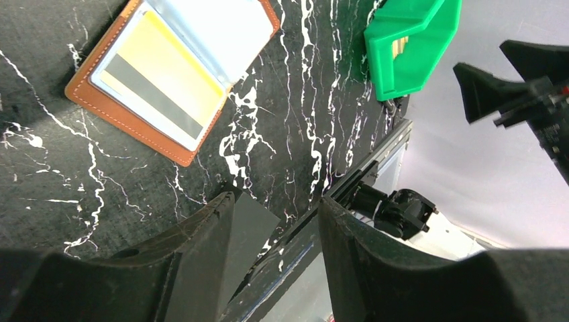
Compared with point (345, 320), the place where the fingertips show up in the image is higher.
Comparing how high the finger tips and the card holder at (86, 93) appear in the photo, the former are lower.
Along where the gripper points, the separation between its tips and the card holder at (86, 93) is 59 millimetres.
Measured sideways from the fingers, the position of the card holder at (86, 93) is 113 millimetres left.
